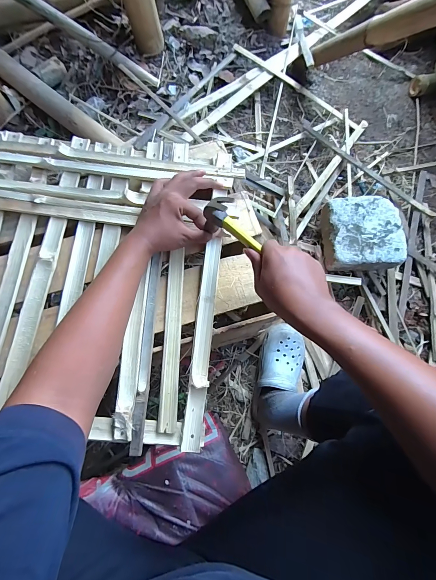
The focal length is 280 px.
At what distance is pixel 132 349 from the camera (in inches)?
17.71

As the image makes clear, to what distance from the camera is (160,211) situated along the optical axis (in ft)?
1.40

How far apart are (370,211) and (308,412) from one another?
559mm

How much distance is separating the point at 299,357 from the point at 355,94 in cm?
96.9

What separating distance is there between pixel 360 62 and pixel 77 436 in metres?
1.44

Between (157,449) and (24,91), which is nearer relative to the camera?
(157,449)

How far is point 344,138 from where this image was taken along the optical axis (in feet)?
3.08

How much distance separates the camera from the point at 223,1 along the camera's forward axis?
3.468ft

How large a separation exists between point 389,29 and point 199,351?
2.599 ft

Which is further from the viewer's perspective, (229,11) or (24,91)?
(229,11)

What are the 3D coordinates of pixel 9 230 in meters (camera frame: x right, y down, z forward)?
(-0.361, -0.103, 0.492)

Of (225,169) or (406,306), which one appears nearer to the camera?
(225,169)

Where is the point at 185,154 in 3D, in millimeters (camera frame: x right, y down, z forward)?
(-60, -251, 527)

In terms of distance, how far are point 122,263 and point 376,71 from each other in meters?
1.25

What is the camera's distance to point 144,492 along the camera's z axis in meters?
0.49

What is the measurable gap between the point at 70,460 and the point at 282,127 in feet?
3.50

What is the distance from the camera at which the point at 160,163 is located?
1.670 ft

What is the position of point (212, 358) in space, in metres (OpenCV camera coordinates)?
(-0.016, 0.191, 0.790)

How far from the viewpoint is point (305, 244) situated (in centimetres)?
86.6

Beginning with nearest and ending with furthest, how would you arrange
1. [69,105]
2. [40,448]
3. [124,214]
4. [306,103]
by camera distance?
1. [40,448]
2. [124,214]
3. [69,105]
4. [306,103]

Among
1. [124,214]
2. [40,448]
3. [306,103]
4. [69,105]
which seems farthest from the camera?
[306,103]

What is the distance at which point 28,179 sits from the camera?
1.679 feet

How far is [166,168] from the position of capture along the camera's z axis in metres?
0.51
